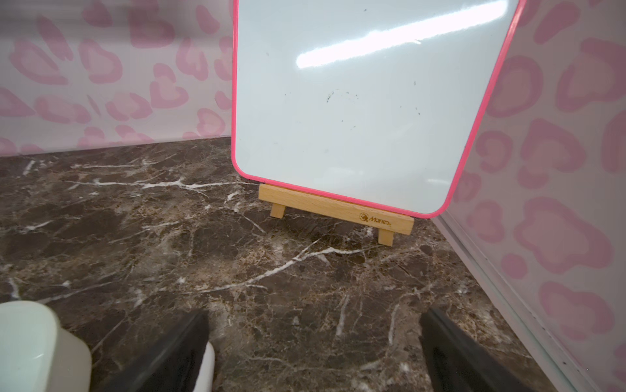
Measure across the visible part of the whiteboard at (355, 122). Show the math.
Real size ≈ 28.1 cm
Endpoints: (232, 122), (480, 122)
Apparent size = 480 - 232 = 248 px
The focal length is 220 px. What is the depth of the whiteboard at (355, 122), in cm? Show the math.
Distance = focal length × real size / apparent size = 220 × 28.1 / 248 = 24.9 cm
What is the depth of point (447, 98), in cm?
22.6
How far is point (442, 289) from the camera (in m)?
0.263
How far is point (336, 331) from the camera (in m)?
0.227
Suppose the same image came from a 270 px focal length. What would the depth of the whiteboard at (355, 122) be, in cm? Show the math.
Distance = focal length × real size / apparent size = 270 × 28.1 / 248 = 30.6 cm
